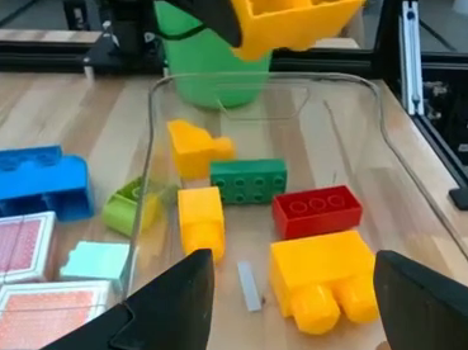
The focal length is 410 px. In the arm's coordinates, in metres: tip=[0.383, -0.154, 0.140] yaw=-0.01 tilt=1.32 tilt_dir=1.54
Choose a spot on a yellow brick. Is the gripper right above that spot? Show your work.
Yellow brick: at (291, 4)
Spot straight below the gripper: below the picture
Gap right in the picture ~ 0.004 m
Gap up in the picture ~ 0.156 m
Picture right, in the arm's axes = (cos(yaw), sin(yaw)) = (cos(-0.01), sin(-0.01)) = (1.000, -0.010)
Picture up, in the arm's axes = (-sin(yaw), cos(yaw)) = (0.010, 1.000)
Move = gap right * picture right + gap up * picture up = 0.004 * (1.000, -0.010) + 0.156 * (0.010, 1.000) = (0.006, 0.156) m
Goal = tip + move = (0.383, -0.154) + (0.006, 0.156) = (0.389, 0.002) m
Distance to move = sqrt(0.006**2 + 0.156**2) = 0.156 m
Lined up (within 0.02 m)? 0.156 >= 0.02, so no
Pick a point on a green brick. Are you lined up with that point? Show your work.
Green brick: at (246, 178)
Spot straight below the gripper: below the picture
Gap right in the picture ~ -0.016 m
Gap up in the picture ~ 0.207 m
Picture right, in the arm's axes = (cos(yaw), sin(yaw)) = (cos(-0.01), sin(-0.01)) = (1.000, -0.010)
Picture up, in the arm's axes = (-sin(yaw), cos(yaw)) = (0.010, 1.000)
Move = gap right * picture right + gap up * picture up = -0.016 * (1.000, -0.010) + 0.207 * (0.010, 1.000) = (-0.014, 0.207) m
Goal = tip + move = (0.383, -0.154) + (-0.014, 0.207) = (0.369, 0.053) m
Distance to move = sqrt((-0.014)**2 + 0.207**2) = 0.207 m
Lined up (within 0.02 m)? 0.207 >= 0.02, so no
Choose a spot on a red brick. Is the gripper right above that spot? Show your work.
Red brick: at (316, 208)
Spot straight below the gripper: below the picture
Gap right in the picture ~ 0.038 m
Gap up in the picture ~ 0.179 m
Picture right, in the arm's axes = (cos(yaw), sin(yaw)) = (cos(-0.01), sin(-0.01)) = (1.000, -0.010)
Picture up, in the arm's axes = (-sin(yaw), cos(yaw)) = (0.010, 1.000)
Move = gap right * picture right + gap up * picture up = 0.038 * (1.000, -0.010) + 0.179 * (0.010, 1.000) = (0.040, 0.179) m
Goal = tip + move = (0.383, -0.154) + (0.040, 0.179) = (0.423, 0.025) m
Distance to move = sqrt(0.040**2 + 0.179**2) = 0.183 m
Lined up (within 0.02 m)? 0.183 >= 0.02, so no
